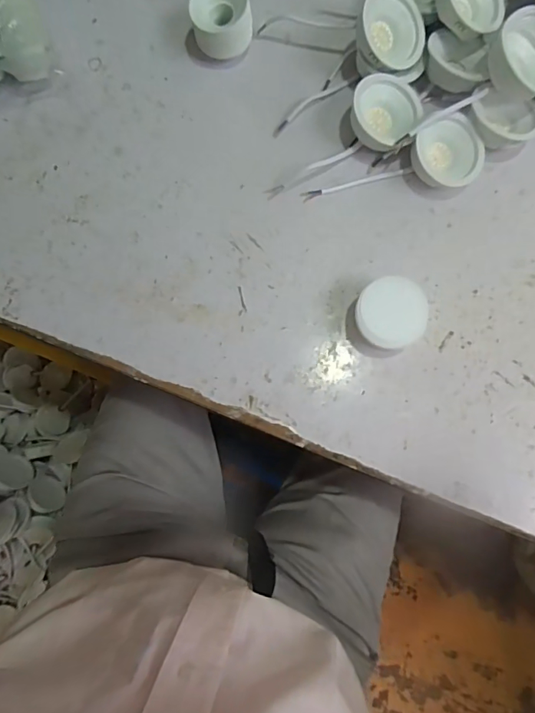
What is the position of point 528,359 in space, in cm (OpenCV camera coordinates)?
(24.6, 0.3, 44.0)

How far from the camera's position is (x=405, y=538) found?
3.701 feet

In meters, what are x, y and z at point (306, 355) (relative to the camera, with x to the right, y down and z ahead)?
(0.037, -0.001, 0.441)

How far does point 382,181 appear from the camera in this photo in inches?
18.34

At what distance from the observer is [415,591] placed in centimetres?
111.0

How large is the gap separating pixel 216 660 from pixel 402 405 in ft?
0.85

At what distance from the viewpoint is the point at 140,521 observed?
52.0 cm

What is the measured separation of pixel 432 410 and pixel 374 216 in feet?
0.64

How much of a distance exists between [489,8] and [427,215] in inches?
8.20

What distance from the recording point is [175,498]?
538 mm

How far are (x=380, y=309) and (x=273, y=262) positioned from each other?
11.5 cm

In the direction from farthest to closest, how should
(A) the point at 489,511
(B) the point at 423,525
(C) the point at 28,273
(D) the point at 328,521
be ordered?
(B) the point at 423,525 → (D) the point at 328,521 → (C) the point at 28,273 → (A) the point at 489,511

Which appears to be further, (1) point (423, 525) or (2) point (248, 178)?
(1) point (423, 525)

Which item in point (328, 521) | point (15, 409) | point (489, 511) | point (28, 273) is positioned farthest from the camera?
point (15, 409)

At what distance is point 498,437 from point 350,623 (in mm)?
238

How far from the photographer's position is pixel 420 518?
1137mm

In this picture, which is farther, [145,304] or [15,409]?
[15,409]

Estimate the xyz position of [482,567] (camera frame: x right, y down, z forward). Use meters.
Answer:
(0.513, 0.502, 1.116)

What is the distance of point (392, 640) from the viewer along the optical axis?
108.8 centimetres

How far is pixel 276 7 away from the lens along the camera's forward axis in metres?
0.50

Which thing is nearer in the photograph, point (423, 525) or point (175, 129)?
point (175, 129)

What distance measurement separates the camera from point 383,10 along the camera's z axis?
0.45 meters

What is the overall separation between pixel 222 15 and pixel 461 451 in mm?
471
